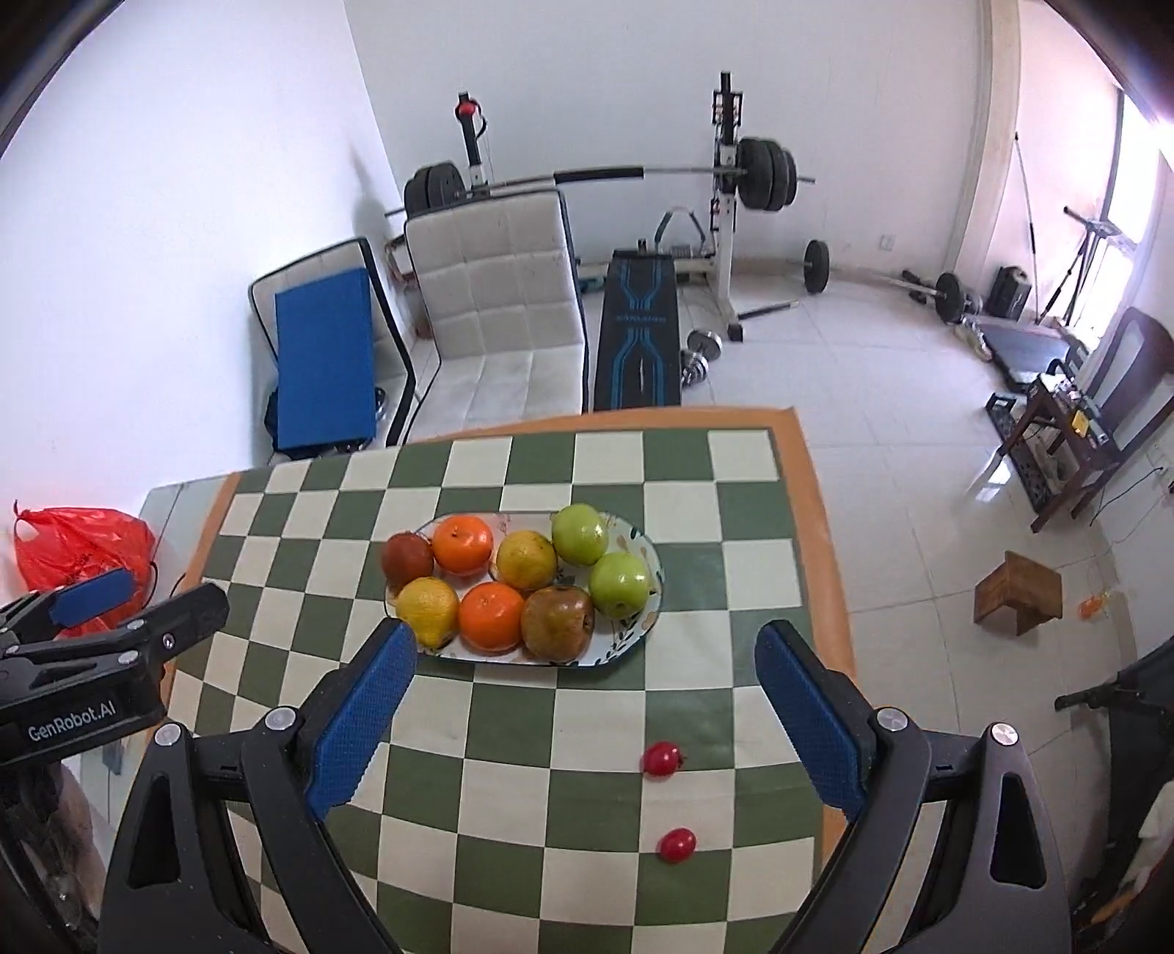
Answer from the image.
Which sits closer to the frame's right border: the dark fruit at (405,558) or the green apple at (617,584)?
Options: the dark fruit | the green apple
=> the green apple
If this photo were rotated 90 degrees counterclockwise, would the green apple end up above or below the dark fruit at (405,558)?
Options: below | above
=> above
